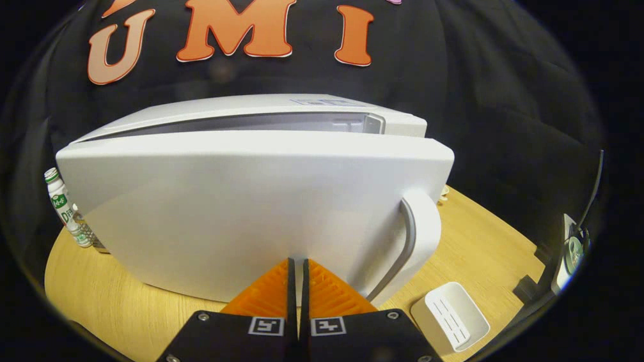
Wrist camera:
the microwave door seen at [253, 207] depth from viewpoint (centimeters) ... 12.0
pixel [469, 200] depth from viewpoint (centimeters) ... 49.6
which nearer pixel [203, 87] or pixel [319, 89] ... pixel [203, 87]
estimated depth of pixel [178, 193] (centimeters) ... 10.7
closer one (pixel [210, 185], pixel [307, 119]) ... pixel [210, 185]
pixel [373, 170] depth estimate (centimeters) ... 11.9
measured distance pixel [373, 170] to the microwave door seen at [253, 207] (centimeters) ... 7.5
